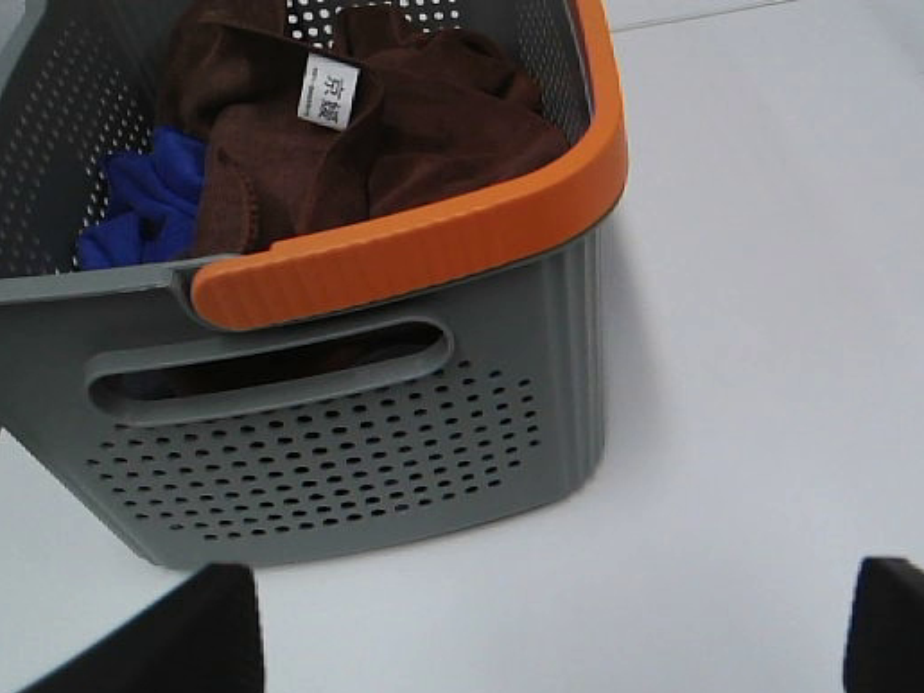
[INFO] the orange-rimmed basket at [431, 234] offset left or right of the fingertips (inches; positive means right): -1.3
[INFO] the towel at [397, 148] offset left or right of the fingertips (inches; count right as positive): -3.0
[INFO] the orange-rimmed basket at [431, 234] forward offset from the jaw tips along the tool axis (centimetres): 16.0
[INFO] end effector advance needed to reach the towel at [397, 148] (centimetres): 37.5
